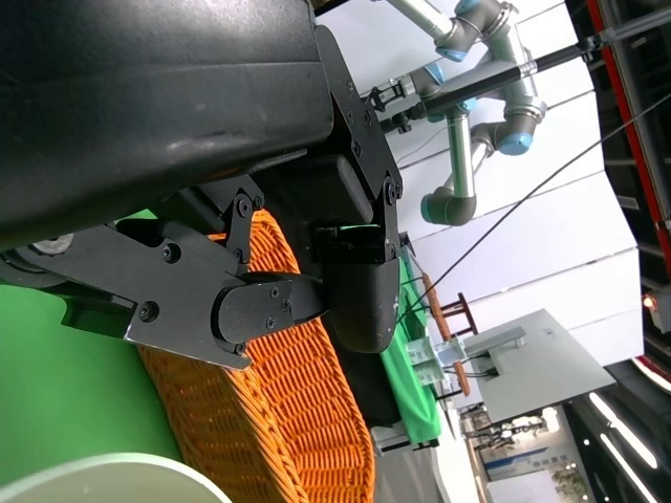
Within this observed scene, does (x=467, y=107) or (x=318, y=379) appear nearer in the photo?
(x=318, y=379)

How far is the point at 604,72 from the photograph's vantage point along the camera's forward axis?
350.6 centimetres

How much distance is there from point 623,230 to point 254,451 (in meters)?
2.047

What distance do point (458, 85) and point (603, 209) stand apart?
0.944m

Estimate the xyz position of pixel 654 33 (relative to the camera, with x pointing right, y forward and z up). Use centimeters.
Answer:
(221.2, 288.7, 155.5)

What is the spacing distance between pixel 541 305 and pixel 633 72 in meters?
2.313

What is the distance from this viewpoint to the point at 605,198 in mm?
1830

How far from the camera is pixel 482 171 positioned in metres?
1.853

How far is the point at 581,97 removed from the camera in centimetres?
169.0

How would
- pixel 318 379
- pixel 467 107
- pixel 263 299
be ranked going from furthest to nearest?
pixel 467 107
pixel 318 379
pixel 263 299

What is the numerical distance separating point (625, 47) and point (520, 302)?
2.394 meters

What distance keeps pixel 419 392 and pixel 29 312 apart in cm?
80.9

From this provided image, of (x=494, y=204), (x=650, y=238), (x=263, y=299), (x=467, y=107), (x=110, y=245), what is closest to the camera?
(x=110, y=245)

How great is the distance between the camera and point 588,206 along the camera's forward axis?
1.841 m

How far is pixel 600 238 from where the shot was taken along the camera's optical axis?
72.19 inches

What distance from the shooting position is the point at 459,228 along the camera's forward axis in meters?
1.938

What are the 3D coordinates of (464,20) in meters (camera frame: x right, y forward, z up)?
(0.428, 1.427, 0.812)

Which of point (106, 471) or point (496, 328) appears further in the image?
point (496, 328)

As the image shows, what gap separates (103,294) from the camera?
0.299ft

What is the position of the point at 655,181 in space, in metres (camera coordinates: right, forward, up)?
(2.494, 3.238, 0.562)

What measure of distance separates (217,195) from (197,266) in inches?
1.36

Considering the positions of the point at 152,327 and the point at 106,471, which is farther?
the point at 106,471

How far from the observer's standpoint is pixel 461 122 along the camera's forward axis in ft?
4.362
